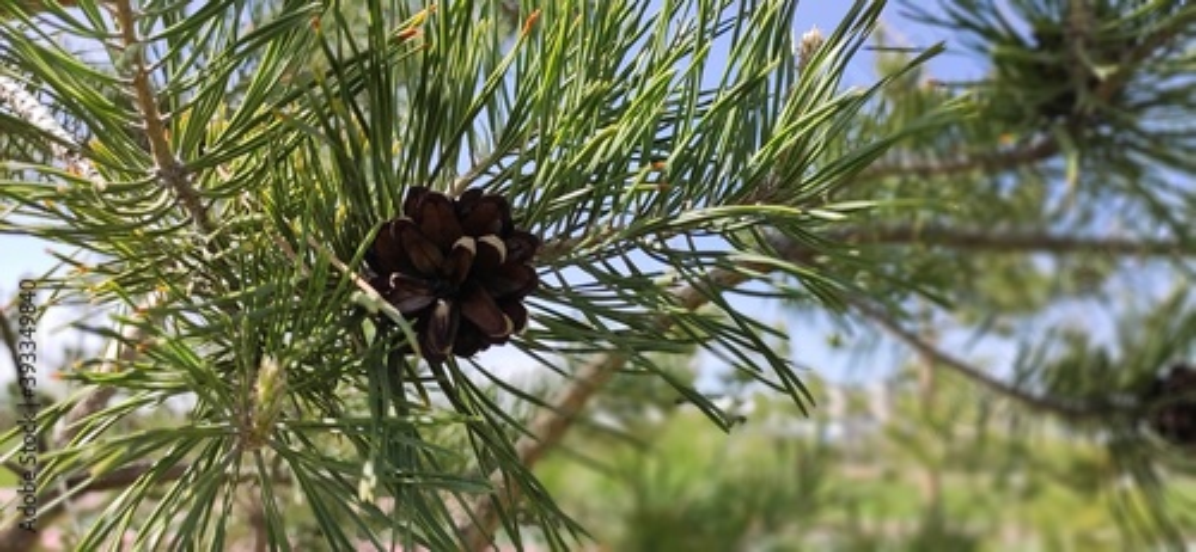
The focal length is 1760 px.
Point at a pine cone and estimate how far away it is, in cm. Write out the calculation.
Position in the image: (455, 271)
Edge pixels: (407, 192), (501, 342)
Span in pixels = √((501 − 407)² + (342 − 192)²) = 177 px
Physical span ≈ 5.0 cm
Distance from the camera = focal length × physical span / span in pixels = 1760 × 5.0 / 177 = 49.7 cm
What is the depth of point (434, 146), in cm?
50.8
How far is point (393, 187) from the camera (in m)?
0.50
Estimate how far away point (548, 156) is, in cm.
51.5
